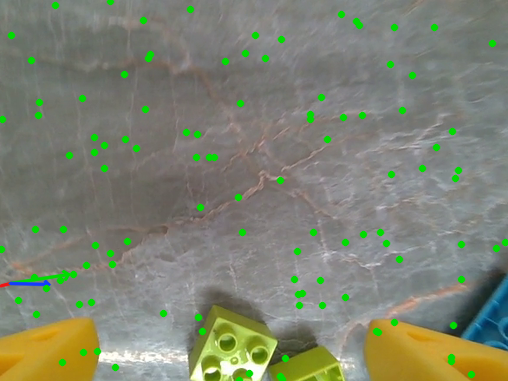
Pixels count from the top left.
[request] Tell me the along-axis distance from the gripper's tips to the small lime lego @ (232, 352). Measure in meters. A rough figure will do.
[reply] 0.04 m.
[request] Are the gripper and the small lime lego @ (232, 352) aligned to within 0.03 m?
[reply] No.
